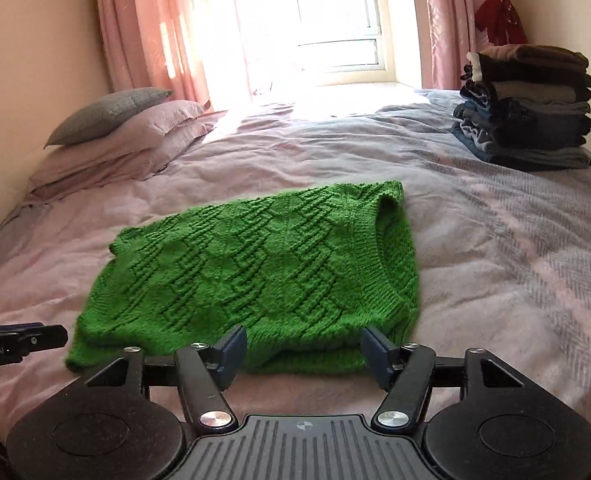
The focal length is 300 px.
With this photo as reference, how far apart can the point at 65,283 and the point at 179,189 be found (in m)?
0.318

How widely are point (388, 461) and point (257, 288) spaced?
0.244 metres

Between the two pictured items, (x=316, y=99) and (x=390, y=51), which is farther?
(x=390, y=51)

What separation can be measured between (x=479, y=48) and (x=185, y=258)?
2.135 meters

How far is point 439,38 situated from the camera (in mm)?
1452

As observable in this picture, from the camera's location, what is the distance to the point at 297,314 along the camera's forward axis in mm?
246

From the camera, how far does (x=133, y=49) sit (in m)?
1.570

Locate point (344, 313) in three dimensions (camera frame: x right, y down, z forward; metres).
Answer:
(0.040, 0.060, 0.242)

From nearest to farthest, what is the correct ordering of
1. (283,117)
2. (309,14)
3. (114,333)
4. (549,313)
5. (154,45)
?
(549,313) < (114,333) < (283,117) < (154,45) < (309,14)

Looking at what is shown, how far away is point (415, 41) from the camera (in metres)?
1.645

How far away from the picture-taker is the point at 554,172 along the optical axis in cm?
44.7

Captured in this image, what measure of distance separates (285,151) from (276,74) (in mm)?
2122

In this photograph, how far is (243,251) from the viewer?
327 millimetres

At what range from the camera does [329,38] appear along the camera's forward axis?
87.27 inches

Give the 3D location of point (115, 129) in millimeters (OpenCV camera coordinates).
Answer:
(-601, -376, 835)

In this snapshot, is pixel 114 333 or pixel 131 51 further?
pixel 131 51

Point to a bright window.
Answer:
[337,28]

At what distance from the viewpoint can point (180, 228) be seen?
0.387 metres
